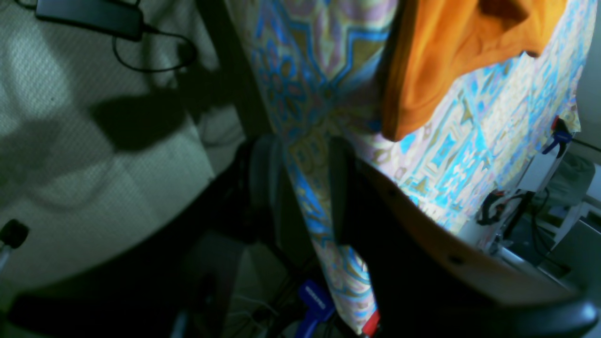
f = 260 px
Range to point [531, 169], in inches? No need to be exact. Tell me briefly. The estimated depth of point [531, 169] from the camera is 28 in.
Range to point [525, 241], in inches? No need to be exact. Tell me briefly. The estimated depth of point [525, 241] from the camera is 47 in.
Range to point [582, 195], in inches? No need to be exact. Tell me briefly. The estimated depth of point [582, 195] from the camera is 75 in.
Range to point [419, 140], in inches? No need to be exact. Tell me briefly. The estimated depth of point [419, 140] from the camera is 7 in.
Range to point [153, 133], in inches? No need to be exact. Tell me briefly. The estimated depth of point [153, 133] from the camera is 31 in.
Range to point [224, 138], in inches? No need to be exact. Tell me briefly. The estimated depth of point [224, 138] from the camera is 37 in.
